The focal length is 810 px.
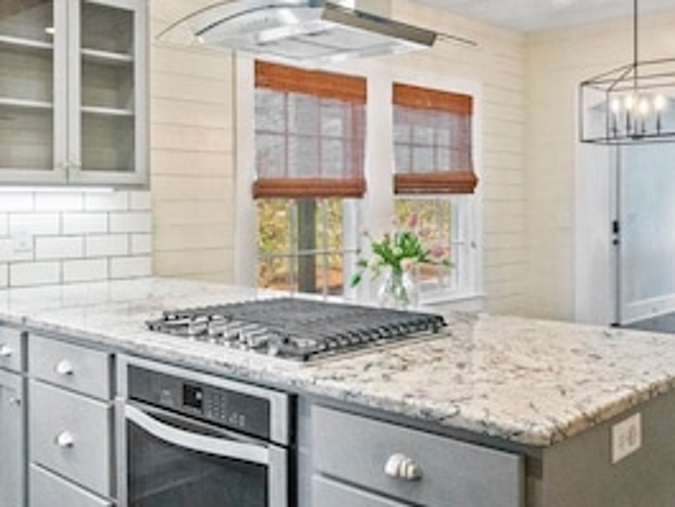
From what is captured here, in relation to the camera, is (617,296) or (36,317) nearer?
(36,317)

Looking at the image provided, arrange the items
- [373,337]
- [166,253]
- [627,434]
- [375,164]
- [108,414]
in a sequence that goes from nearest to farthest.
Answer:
[627,434] → [373,337] → [108,414] → [166,253] → [375,164]

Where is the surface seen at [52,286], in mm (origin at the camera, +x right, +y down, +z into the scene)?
(-1245, 143, 3884)

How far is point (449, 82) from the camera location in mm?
5812

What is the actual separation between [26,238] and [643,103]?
325 centimetres

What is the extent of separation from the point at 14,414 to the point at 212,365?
1.33 meters

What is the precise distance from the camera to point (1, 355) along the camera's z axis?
125 inches

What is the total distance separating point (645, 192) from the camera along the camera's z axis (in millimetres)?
7672

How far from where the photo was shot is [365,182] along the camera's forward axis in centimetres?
522

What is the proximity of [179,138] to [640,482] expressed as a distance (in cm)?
316

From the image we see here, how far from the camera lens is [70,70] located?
144 inches

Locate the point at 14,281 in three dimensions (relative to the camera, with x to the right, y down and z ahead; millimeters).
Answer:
(-1392, 118, 3848)

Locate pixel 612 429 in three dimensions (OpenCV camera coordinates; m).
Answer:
(0.56, 0.36, 1.59)

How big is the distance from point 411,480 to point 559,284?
5084 mm

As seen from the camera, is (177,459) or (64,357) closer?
(177,459)

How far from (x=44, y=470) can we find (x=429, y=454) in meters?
1.79

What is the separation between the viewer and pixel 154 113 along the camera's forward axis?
418 cm

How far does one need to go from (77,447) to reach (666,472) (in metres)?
1.83

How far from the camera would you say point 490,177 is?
6219 mm

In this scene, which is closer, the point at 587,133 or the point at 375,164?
the point at 375,164

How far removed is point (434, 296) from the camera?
19.2 ft

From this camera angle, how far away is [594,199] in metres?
6.22

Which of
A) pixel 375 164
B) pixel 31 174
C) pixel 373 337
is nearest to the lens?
pixel 373 337
